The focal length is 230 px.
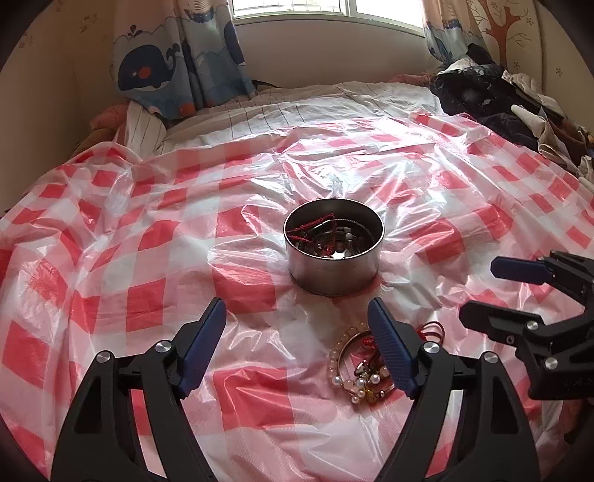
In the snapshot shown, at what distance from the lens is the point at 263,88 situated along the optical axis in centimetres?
85.1

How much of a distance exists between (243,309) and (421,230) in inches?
8.22

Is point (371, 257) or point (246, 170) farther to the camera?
point (246, 170)

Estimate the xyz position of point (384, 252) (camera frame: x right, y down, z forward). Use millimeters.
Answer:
(98, 12, 238)

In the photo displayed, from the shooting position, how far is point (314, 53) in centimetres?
79.1

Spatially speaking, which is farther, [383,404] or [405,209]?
[405,209]

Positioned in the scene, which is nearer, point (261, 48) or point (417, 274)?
point (417, 274)

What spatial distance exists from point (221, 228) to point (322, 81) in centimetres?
98.4

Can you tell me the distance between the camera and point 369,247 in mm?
217

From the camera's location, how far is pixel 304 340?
0.563ft

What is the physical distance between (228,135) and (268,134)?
188 millimetres

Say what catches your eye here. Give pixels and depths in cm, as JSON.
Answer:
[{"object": "red-and-white checked plastic sheet", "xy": [148, 241], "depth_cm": 25.3}, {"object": "round metal tin", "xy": [334, 259], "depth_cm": 17.9}]

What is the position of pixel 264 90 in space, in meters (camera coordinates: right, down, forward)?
(-0.131, -0.656, 0.832)

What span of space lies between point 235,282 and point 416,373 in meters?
0.169

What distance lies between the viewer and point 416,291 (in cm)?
18.7

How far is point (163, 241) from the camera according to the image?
0.815 feet

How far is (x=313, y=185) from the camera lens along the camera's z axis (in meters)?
0.337

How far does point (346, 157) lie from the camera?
0.387m
